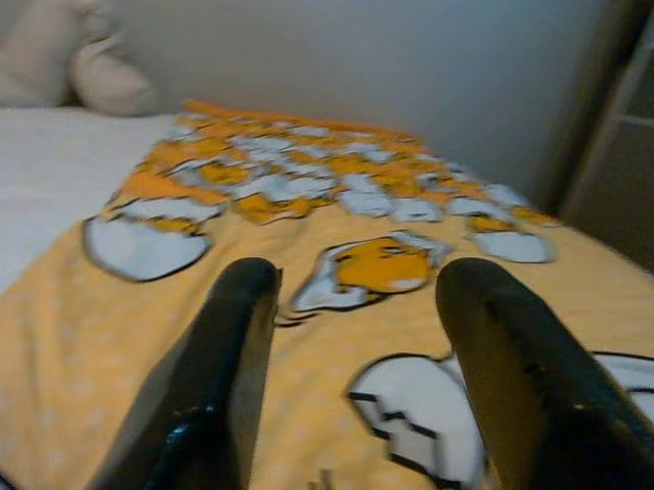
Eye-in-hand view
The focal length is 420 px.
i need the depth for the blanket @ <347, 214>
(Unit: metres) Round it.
0.64
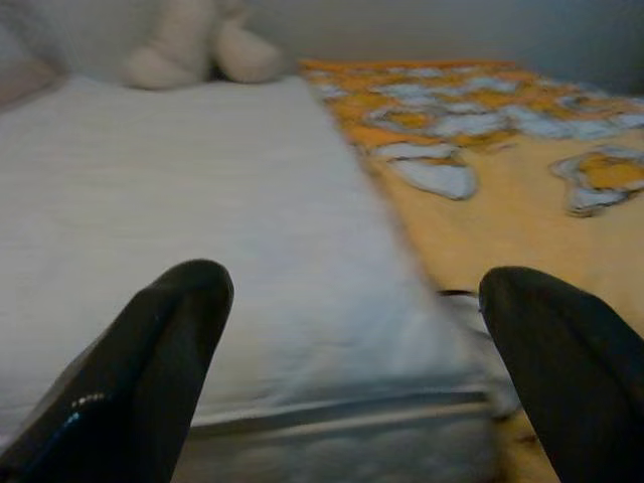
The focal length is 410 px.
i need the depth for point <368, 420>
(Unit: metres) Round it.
0.39
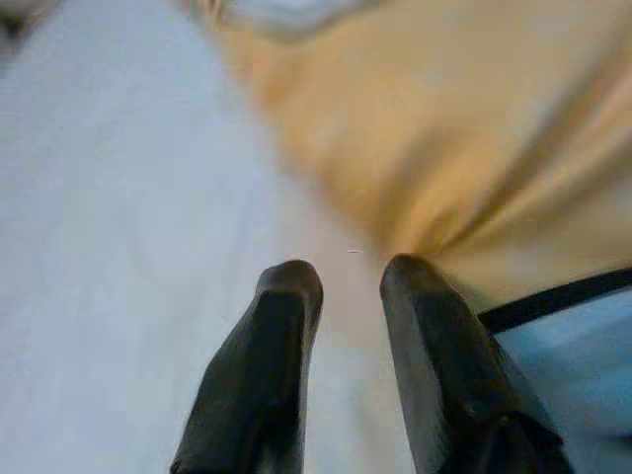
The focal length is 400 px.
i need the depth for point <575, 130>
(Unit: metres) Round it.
0.09
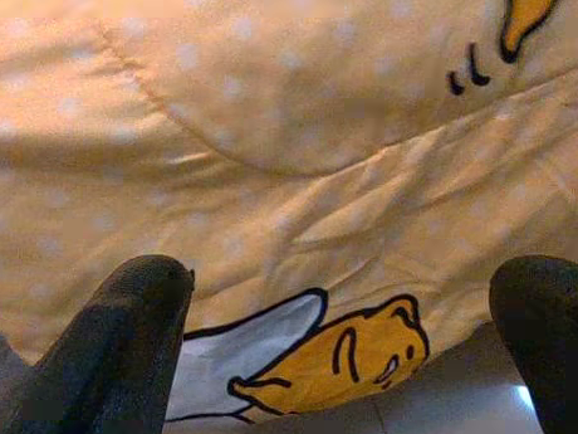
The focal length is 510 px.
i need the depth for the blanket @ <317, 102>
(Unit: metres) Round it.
0.26
